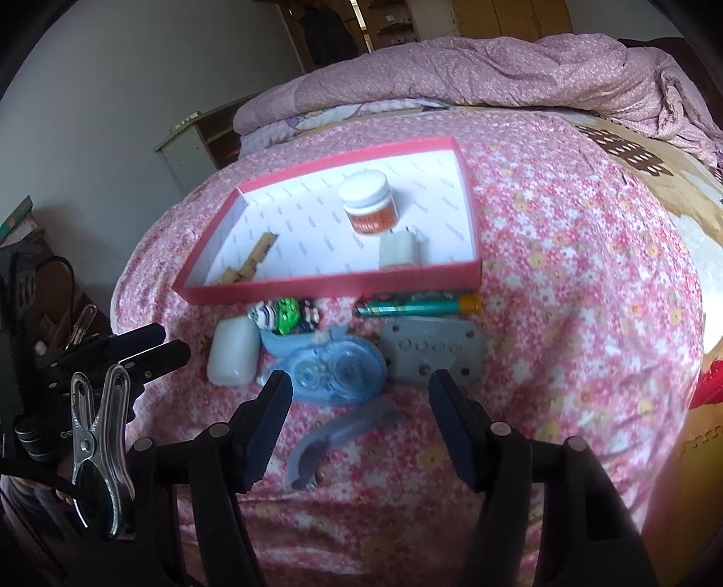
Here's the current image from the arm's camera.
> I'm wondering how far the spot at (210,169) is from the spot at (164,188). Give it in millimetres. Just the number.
351
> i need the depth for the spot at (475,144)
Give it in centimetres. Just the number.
28.2
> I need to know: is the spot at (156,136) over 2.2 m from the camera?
no
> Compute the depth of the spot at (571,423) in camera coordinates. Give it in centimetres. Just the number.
10.4
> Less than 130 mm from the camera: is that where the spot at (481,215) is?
no
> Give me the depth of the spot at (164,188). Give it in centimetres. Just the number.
125.5
